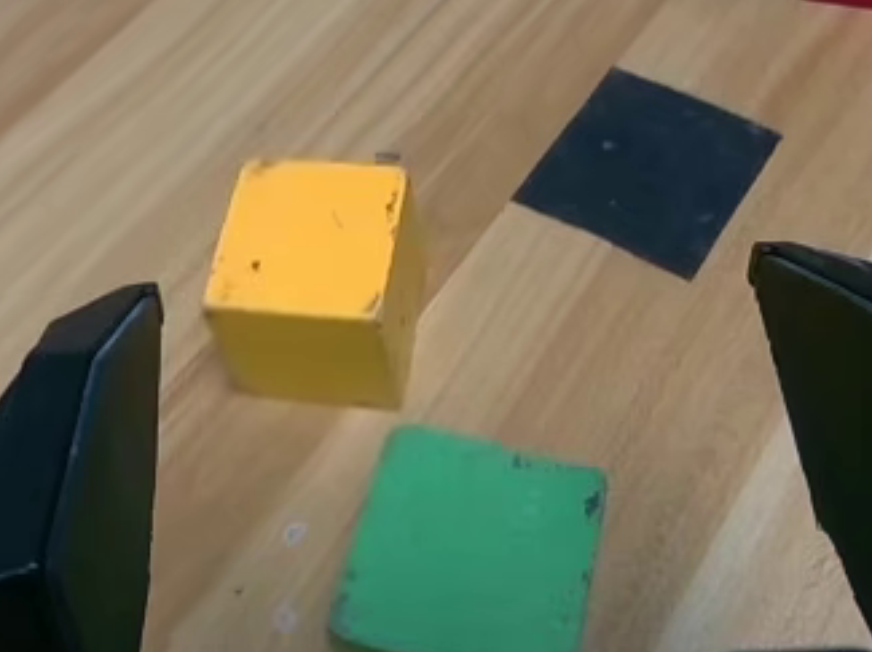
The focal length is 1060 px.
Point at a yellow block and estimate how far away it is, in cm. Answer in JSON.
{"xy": [315, 280], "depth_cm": 21.2}
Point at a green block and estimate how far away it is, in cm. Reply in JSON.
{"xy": [470, 548], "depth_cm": 17.5}
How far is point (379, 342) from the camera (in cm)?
21.1
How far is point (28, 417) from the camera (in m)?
0.090
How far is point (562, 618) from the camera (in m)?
0.167
